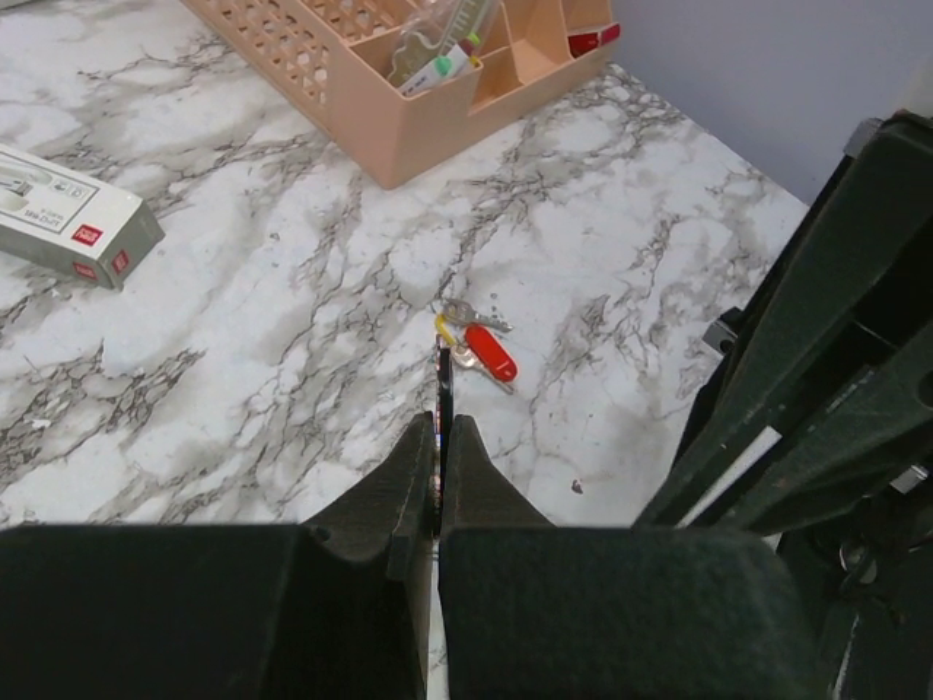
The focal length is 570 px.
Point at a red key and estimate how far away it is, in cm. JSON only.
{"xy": [481, 341], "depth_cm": 41.1}
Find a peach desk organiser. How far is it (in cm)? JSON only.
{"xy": [322, 51], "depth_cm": 41.9}
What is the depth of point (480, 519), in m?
0.08
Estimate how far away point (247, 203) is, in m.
0.42
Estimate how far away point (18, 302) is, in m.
0.34
